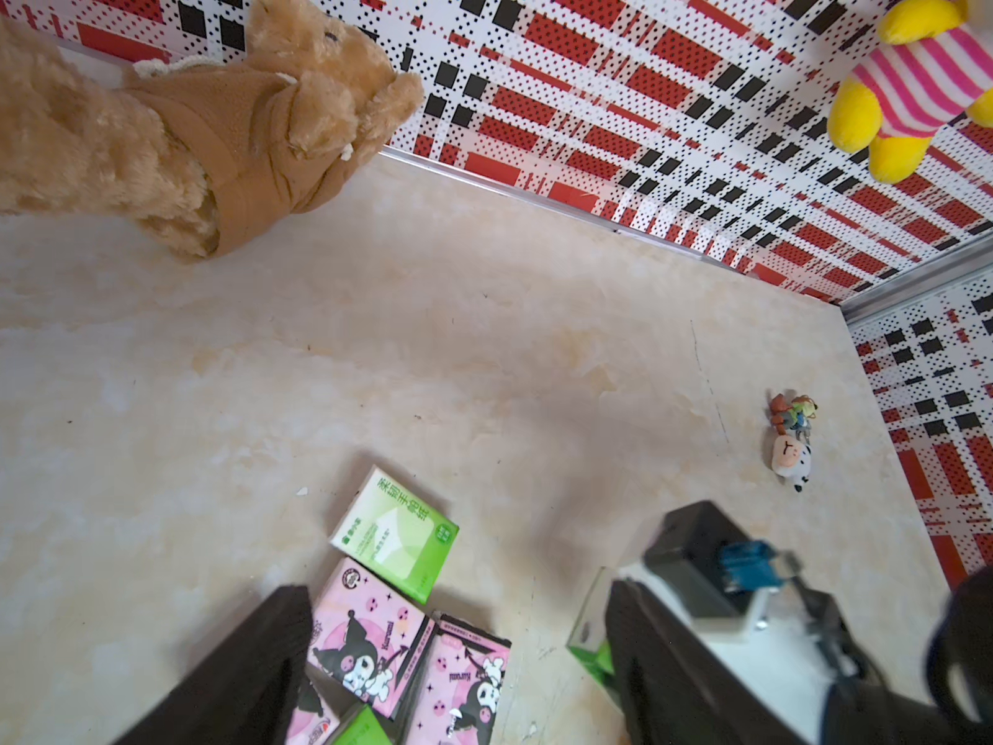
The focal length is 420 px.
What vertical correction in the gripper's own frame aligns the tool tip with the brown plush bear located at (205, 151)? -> 84 millimeters up
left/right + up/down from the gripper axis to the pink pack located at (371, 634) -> 52 millimeters left, 161 millimeters down
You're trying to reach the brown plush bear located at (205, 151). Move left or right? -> left
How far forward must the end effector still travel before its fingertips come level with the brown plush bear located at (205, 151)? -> ~205 millimeters
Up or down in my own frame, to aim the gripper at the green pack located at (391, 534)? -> down
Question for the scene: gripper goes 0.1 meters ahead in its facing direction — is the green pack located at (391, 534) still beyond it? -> yes
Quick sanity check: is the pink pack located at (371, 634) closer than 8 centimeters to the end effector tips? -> no
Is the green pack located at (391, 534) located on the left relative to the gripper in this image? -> yes
